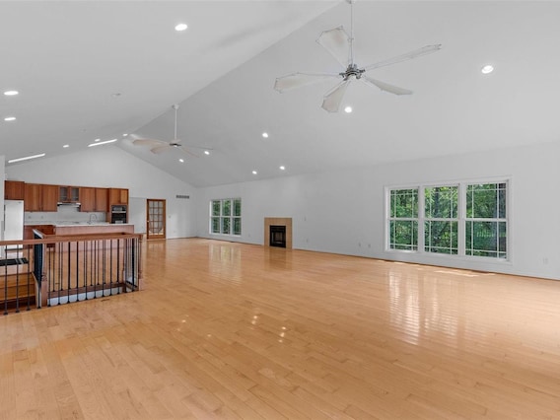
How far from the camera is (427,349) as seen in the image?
2728mm

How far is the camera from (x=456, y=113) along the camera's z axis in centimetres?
536

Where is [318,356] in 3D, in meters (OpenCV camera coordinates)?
(0.34, 1.26, 2.59)

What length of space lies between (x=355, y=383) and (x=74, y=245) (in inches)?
385

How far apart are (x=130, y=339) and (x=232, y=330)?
0.96 metres

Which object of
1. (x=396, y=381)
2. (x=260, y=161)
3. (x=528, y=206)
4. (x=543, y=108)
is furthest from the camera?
(x=260, y=161)

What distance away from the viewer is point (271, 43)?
440cm

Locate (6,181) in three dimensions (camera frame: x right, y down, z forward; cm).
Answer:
(-869, -89, 970)

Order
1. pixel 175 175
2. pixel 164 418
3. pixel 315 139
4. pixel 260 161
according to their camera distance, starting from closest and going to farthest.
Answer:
pixel 164 418 → pixel 315 139 → pixel 260 161 → pixel 175 175

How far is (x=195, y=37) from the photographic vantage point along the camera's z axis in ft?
10.4

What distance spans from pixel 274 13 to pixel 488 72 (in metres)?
3.23

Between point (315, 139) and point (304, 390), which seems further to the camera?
point (315, 139)

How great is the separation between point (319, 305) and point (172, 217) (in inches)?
442

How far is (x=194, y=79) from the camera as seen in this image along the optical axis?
4.73 m

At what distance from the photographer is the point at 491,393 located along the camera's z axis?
6.70 feet

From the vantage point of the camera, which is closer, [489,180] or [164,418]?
[164,418]

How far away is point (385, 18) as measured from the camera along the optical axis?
12.2ft

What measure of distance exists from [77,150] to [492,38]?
11546 millimetres

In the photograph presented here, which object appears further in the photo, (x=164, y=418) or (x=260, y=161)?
(x=260, y=161)

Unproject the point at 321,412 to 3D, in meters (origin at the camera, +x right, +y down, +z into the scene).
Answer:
(0.26, 1.25, 1.85)

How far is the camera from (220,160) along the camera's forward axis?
35.2 feet

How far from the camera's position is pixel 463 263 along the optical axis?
6.57 meters

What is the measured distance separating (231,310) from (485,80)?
4928 mm
